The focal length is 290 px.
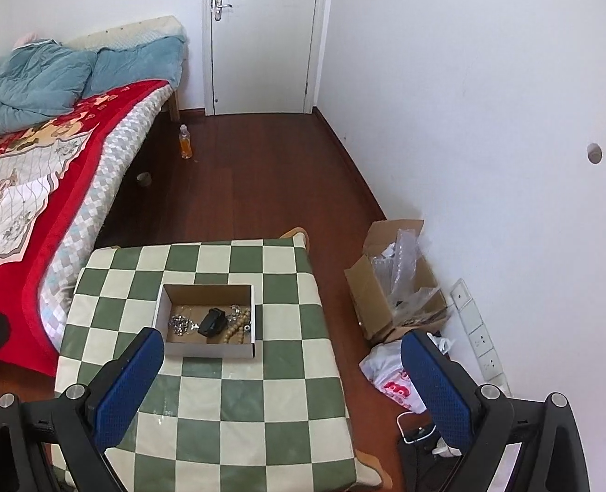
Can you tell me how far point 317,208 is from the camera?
1.488 metres

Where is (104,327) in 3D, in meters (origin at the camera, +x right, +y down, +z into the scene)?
(-0.408, 0.169, 0.469)

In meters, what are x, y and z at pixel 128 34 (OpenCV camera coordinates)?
(-1.243, -1.582, 1.370)

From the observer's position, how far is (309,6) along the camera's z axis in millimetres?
1611

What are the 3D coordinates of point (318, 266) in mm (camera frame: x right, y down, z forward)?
(66, 86, 1228)

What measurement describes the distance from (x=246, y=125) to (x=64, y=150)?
1.480 meters

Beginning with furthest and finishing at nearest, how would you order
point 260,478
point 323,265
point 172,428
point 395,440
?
1. point 323,265
2. point 395,440
3. point 172,428
4. point 260,478

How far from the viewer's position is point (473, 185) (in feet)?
2.527

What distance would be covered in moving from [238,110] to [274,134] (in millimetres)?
516

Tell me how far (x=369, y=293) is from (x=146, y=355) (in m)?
0.928

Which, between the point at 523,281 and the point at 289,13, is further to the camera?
the point at 289,13

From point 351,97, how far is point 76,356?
1825 mm

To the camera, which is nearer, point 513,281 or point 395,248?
point 513,281

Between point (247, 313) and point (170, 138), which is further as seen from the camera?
point (170, 138)

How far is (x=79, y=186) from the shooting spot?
689 millimetres

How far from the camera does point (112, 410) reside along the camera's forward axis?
6.1 cm

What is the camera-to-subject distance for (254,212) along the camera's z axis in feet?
4.600

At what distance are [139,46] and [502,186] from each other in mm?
2290

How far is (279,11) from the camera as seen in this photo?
1.610 metres

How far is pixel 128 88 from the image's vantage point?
4.454ft

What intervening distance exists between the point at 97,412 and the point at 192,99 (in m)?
2.508

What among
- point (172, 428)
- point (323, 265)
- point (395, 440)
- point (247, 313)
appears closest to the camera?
point (172, 428)

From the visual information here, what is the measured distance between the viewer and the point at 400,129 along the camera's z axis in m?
1.144
